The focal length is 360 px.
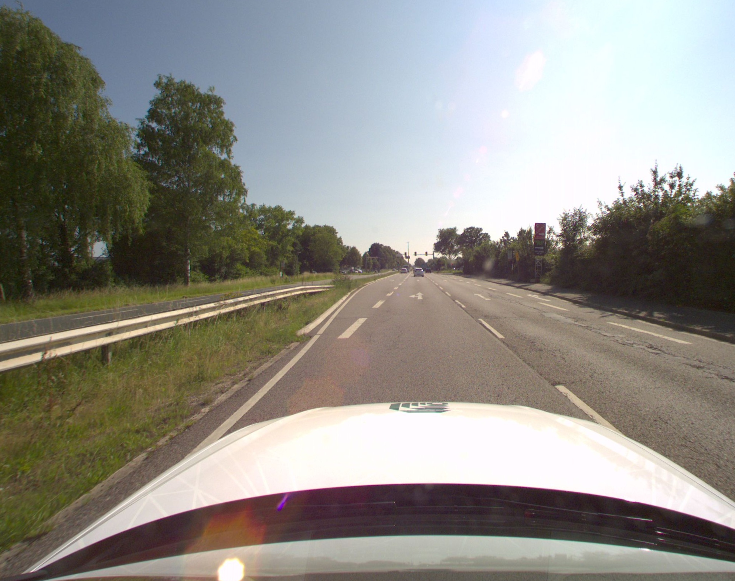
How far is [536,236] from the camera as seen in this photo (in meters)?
31.2

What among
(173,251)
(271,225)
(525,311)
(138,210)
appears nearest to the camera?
(525,311)

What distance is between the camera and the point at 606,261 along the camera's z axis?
1717 cm

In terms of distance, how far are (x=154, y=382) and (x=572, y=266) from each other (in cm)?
2513

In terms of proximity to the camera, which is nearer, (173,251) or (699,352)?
(699,352)

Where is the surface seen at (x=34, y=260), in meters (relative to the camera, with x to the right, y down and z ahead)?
(-16.75, -1.60, 20.75)

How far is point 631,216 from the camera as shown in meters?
15.5

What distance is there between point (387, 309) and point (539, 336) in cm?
670

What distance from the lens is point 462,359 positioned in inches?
244

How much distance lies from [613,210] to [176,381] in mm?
17841

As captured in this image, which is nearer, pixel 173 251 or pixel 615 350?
pixel 615 350

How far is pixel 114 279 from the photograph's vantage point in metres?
38.4

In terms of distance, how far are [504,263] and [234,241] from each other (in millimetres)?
40003

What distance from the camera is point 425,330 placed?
29.6ft

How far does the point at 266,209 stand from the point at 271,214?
6.79 ft

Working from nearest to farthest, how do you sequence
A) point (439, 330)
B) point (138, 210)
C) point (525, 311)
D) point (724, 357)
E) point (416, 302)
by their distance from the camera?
point (724, 357), point (439, 330), point (525, 311), point (416, 302), point (138, 210)

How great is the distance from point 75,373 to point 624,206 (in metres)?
20.1

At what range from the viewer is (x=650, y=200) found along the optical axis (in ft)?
49.3

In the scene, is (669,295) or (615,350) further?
(669,295)

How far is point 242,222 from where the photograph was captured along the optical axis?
33.6 metres

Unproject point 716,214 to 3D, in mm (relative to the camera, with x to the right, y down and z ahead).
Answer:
(10830, -2284, 9649)

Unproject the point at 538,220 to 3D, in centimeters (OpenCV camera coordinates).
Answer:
(1600, -637, 3109)

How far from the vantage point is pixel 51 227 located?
20261 mm
